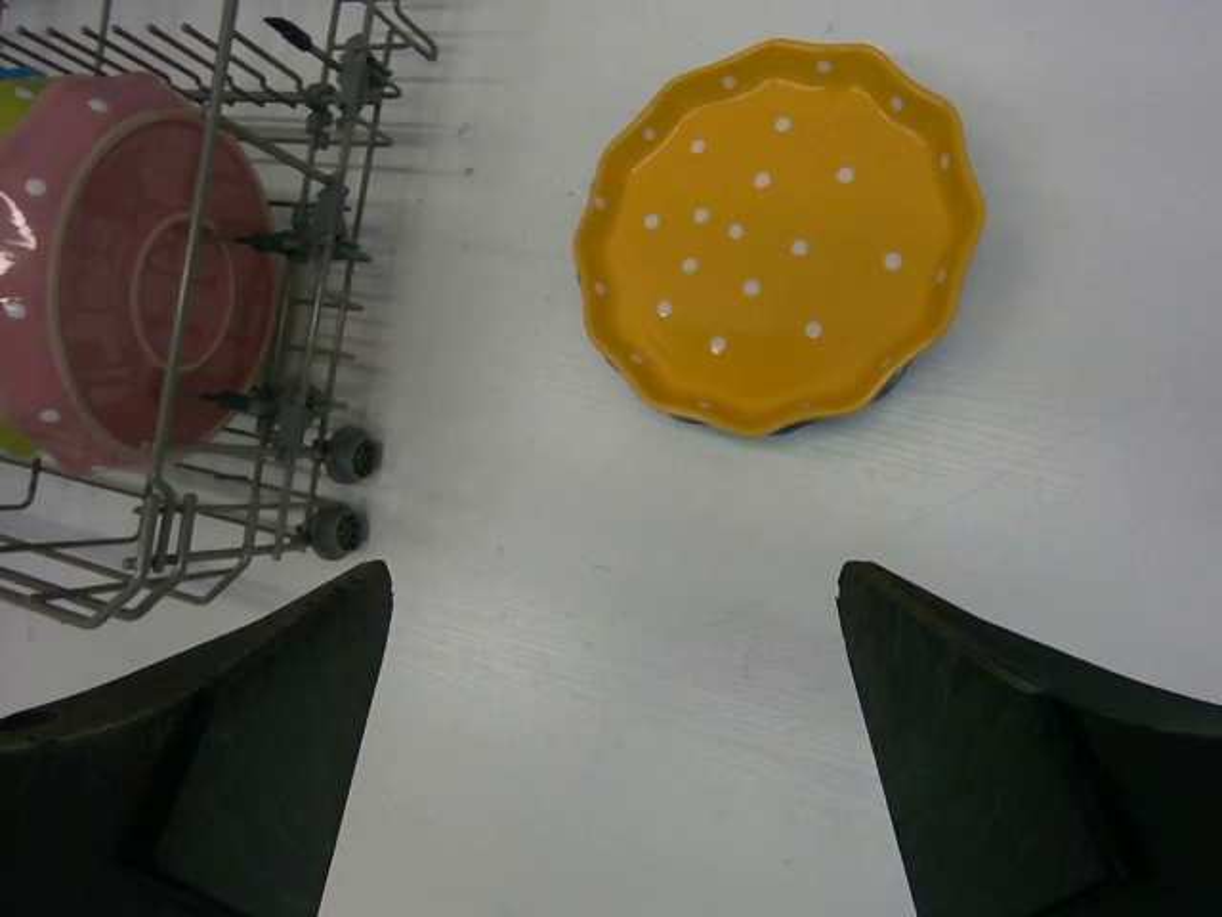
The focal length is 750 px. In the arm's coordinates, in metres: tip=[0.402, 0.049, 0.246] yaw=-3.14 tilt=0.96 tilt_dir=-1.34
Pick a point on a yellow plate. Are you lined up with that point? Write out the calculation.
Yellow plate: pixel (783, 224)
Spot straight below the gripper: (770, 547)
Error right in the image ≈ 0.015 m
Error up in the image ≈ 0.158 m
Image right, in the arm's axes = (cos(yaw), sin(yaw)) = (cos(-3.14), sin(-3.14)) = (-1.000, -0.002)
Image up, in the arm's axes = (-sin(yaw), cos(yaw)) = (0.002, -1.000)
Move = error right · image right + error up · image up = 0.015 · (-1.000, -0.002) + 0.158 · (0.002, -1.000) = (-0.015, -0.158) m
New position = tip + move = (0.402, 0.049) + (-0.015, -0.158) = (0.387, -0.109) m
Length of the move = √((-0.015)² + (-0.158)²) = 0.159 m
Lined up (within 0.02 m)? 0.159 ≥ 0.02, so no
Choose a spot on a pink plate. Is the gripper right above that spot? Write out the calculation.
Pink plate: pixel (100, 163)
Spot straight below the gripper: (770, 547)
Error right in the image ≈ -0.245 m
Error up in the image ≈ 0.161 m
Image right, in the arm's axes = (cos(yaw), sin(yaw)) = (cos(-3.14), sin(-3.14)) = (-1.000, -0.002)
Image up, in the arm's axes = (-sin(yaw), cos(yaw)) = (0.002, -1.000)
Move = error right · image right + error up · image up = -0.245 · (-1.000, -0.002) + 0.161 · (0.002, -1.000) = (0.245, -0.161) m
New position = tip + move = (0.402, 0.049) + (0.245, -0.161) = (0.647, -0.112) m
Length of the move = √(0.245² + (-0.161)²) = 0.293 m
Lined up (within 0.02 m)? 0.293 ≥ 0.02, so no
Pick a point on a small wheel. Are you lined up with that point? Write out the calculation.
Small wheel: pixel (337, 526)
Spot straight below the gripper: (770, 547)
Error right in the image ≈ -0.249 m
Error up in the image ≈ 0.013 m
Image right, in the arm's axes = (cos(yaw), sin(yaw)) = (cos(-3.14), sin(-3.14)) = (-1.000, -0.002)
Image up, in the arm's axes = (-sin(yaw), cos(yaw)) = (0.002, -1.000)
Move = error right · image right + error up · image up = -0.249 · (-1.000, -0.002) + 0.013 · (0.002, -1.000) = (0.249, -0.013) m
New position = tip + move = (0.402, 0.049) + (0.249, -0.013) = (0.651, 0.036) m
Length of the move = √(0.249² + (-0.013)²) = 0.249 m
Lined up (within 0.02 m)? 0.249 ≥ 0.02, so no
